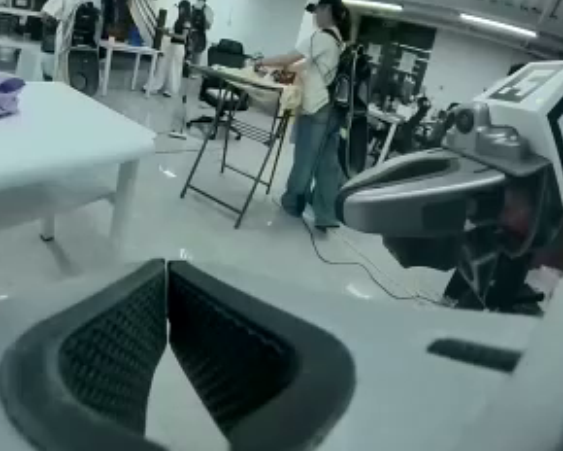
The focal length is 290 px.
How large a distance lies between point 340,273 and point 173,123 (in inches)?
97.50

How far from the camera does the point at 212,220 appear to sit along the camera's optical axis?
190.9 cm

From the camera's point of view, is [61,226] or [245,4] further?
[245,4]

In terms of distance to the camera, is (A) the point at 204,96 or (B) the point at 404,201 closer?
(B) the point at 404,201

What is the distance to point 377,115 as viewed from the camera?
3.77m

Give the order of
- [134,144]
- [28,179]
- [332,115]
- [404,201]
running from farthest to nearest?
[332,115] → [134,144] → [28,179] → [404,201]

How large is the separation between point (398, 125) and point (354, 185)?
432.0 cm

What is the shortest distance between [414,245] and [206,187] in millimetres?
2121

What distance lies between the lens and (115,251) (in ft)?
2.98

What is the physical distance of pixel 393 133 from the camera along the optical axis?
3.82 metres

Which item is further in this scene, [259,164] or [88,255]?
[259,164]

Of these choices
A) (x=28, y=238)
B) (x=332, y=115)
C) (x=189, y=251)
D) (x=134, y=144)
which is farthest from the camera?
(x=332, y=115)

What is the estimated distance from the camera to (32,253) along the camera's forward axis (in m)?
1.04

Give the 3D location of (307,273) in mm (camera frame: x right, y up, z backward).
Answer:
(151, -271, -1840)

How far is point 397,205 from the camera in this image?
0.19 m

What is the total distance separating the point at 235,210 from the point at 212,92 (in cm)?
180.9

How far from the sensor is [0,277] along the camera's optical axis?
0.88 m

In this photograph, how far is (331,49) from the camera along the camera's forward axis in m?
1.75

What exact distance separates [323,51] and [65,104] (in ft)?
5.33

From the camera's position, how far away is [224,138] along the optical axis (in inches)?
128.26

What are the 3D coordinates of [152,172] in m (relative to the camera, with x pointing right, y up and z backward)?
(-0.965, 0.375, -2.091)

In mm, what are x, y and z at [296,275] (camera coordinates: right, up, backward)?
(84, -276, -1792)

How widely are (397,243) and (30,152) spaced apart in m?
0.61
